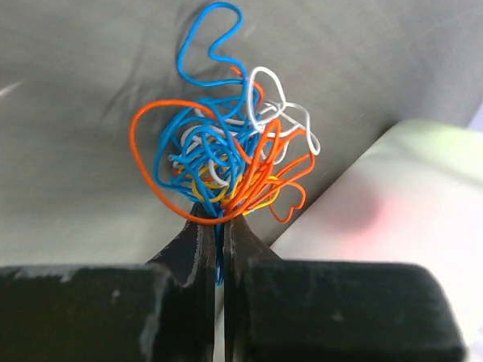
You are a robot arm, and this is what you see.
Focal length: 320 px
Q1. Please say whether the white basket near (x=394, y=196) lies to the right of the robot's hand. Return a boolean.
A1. true

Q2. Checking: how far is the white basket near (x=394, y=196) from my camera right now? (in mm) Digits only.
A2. 235

